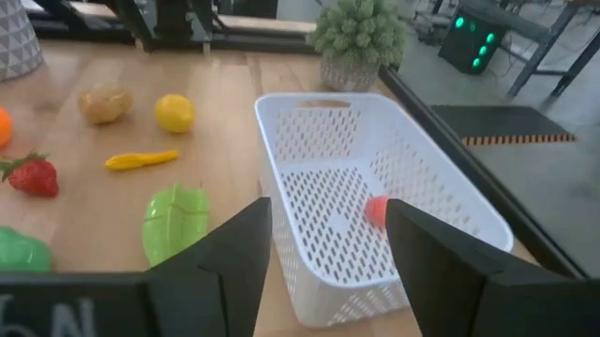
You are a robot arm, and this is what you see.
Prompt: At what distance from the camera does the strawberry @ x=34, y=175 appear?
A: 1.06 metres
B: 0.25 metres
C: 0.52 metres
Response: B: 0.25 metres

Prompt: How much distance separates the camera from the surface at x=489, y=43?
A: 2.93 metres
B: 6.22 metres
Response: A: 2.93 metres

Prompt: Tell me how far into the scene the surface at x=350, y=156 sits, measured from the camera.
A: 0.54 metres
B: 0.36 metres
C: 0.25 metres
D: 0.17 metres
Response: B: 0.36 metres

Prompt: Can you tell if the surface at x=414, y=61 is more than 1 metre away from the camera?
A: Yes
B: No
Response: A: Yes

Prompt: The surface at x=317, y=272 is less than 0.3 metres from camera, true?
A: No
B: Yes
Response: B: Yes

Prompt: Say the depth of the surface at x=130, y=77.
A: 0.44 metres
B: 0.11 metres
C: 0.22 metres
Response: A: 0.44 metres

Prompt: Need to know the nearer one: the surface at x=35, y=151 or the surface at x=483, y=45.
A: the surface at x=35, y=151
B: the surface at x=483, y=45
Response: A: the surface at x=35, y=151

Prompt: Please give distance of the strawberry @ x=34, y=175 from the surface at x=350, y=156.
A: 0.63 metres
B: 2.63 metres
C: 1.28 metres
D: 0.30 metres
Response: D: 0.30 metres

